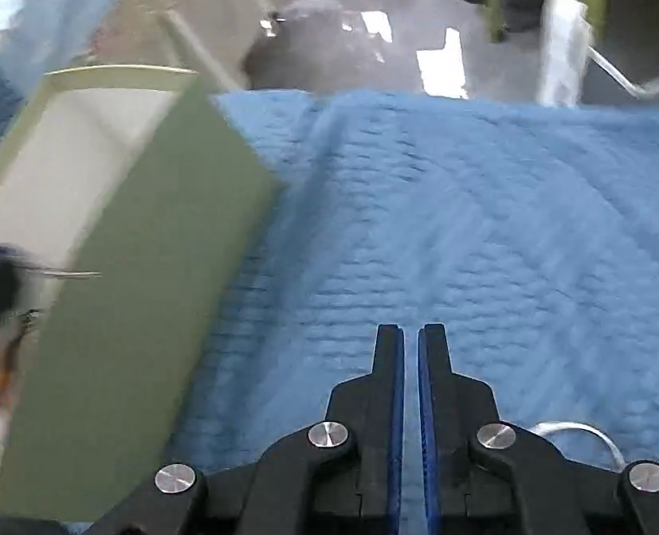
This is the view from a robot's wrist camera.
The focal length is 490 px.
**The surface at (90,384) is how far from the camera in mm?**
212

**Looking at this photo, what's the depth of the surface at (188,189) in mm?**
243

**Which object has the greater depth, the surface at (344,414) or the surface at (383,74)?**
surface at (383,74)

**depth of the surface at (644,6)
(in mm)**
753

**Could you estimate how far the surface at (586,360) is from the camera in mm?**
225

**How far does the surface at (1,154) lie from the point of view of this shot in mm?**
291

